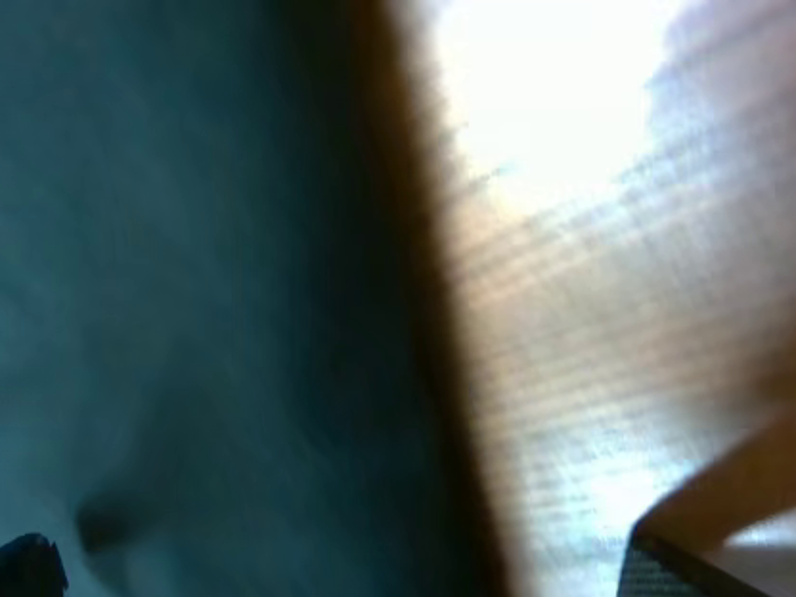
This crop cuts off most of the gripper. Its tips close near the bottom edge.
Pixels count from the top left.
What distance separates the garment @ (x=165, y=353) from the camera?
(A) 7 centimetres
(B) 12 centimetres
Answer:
B
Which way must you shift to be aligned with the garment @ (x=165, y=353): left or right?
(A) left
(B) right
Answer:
A
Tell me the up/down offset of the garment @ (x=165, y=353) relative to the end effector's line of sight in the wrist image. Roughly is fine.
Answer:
2 centimetres up
